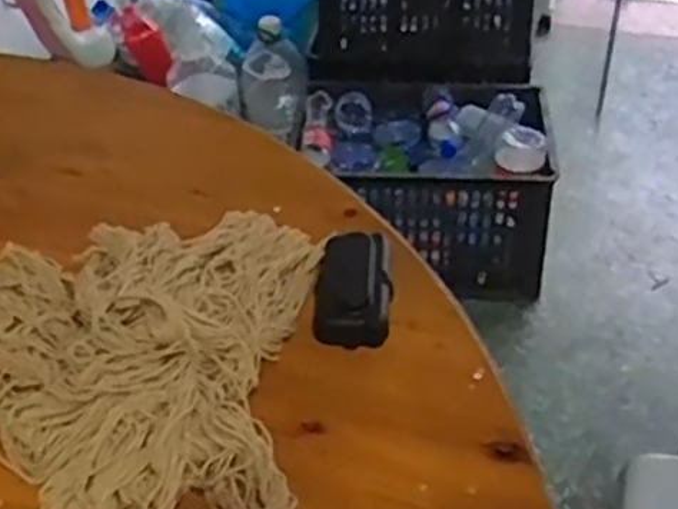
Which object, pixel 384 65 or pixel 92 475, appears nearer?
pixel 92 475

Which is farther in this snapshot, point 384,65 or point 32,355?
point 384,65

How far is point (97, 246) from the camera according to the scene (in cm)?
67.8

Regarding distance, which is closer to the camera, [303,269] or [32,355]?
[32,355]

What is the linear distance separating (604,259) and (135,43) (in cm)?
116.2

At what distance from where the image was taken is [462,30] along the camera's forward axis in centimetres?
184.3

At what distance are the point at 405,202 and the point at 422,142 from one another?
0.604 ft

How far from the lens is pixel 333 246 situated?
2.209 ft

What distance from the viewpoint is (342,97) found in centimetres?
173.8

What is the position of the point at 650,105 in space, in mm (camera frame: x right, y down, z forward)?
(769, -368, 2260)

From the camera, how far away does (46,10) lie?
1.568m

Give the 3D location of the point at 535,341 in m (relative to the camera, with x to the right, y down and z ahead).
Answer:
(0.372, 0.164, 1.715)

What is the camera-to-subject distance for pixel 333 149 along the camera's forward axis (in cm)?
176.1

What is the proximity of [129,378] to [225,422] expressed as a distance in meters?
0.063

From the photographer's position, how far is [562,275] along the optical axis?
6.255ft

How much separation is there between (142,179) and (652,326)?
1.207 meters

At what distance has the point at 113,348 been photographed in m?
0.541

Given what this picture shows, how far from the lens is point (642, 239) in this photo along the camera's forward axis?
196.6 centimetres

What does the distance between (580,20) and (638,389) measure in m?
1.429

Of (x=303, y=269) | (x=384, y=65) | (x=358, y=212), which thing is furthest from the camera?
(x=384, y=65)

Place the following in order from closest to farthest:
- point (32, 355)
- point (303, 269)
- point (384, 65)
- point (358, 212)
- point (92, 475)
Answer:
point (92, 475) → point (32, 355) → point (303, 269) → point (358, 212) → point (384, 65)

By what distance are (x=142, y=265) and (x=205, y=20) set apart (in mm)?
1704

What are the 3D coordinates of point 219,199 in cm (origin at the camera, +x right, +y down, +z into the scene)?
(-9.9, -4.5, 76.0)
